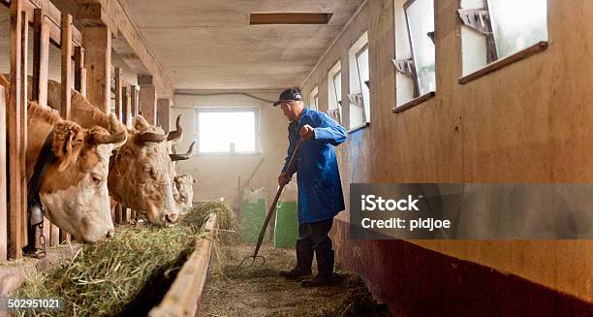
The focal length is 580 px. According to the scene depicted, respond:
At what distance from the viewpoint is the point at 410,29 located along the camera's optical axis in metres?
5.07

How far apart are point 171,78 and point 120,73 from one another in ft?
14.8

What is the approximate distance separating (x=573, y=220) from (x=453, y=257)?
1376 millimetres

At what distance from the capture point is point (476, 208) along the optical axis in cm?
337

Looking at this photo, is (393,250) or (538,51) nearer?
(538,51)

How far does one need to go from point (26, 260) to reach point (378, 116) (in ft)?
12.2

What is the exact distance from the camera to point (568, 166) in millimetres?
2369

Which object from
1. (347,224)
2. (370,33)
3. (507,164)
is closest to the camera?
(507,164)

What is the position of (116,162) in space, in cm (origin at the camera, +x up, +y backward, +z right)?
(-3, -519, -161)

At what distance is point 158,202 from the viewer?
5301 mm

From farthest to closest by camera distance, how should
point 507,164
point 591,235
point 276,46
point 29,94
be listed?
point 276,46
point 29,94
point 507,164
point 591,235

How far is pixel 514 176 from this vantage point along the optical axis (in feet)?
9.41

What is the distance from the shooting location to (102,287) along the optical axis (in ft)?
8.74

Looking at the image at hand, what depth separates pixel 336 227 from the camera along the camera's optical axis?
844 centimetres

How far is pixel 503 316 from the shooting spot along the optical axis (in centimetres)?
298

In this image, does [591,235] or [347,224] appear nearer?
[591,235]

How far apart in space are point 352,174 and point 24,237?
15.0 feet

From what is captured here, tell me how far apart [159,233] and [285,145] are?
10276mm

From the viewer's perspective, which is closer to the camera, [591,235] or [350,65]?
[591,235]

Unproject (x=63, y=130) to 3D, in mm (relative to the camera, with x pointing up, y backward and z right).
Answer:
(171, -3521, -1417)

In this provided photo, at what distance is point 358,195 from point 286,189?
12.7 ft

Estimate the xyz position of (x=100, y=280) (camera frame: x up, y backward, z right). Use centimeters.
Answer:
(-56, -265, -90)

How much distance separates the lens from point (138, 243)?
121 inches
